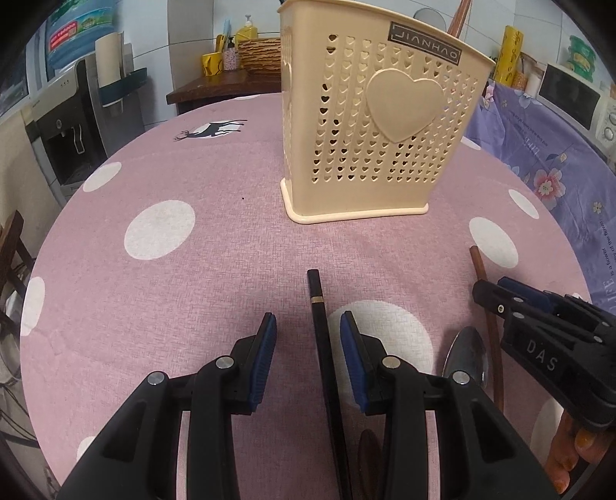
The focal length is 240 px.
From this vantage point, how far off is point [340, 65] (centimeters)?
Approximately 8.7 centimeters

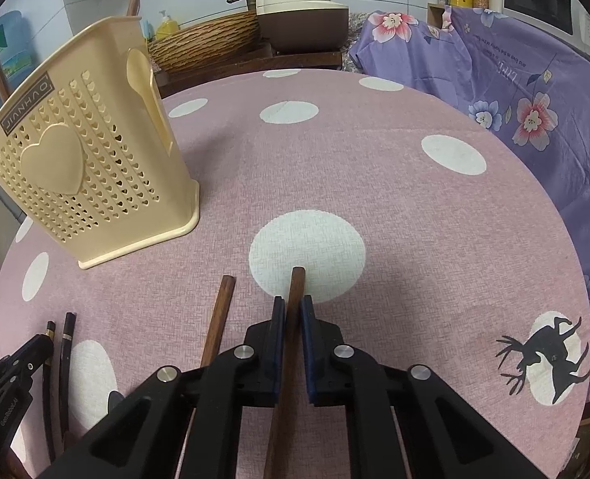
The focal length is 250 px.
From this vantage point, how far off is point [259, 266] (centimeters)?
Approximately 14.9 centimeters

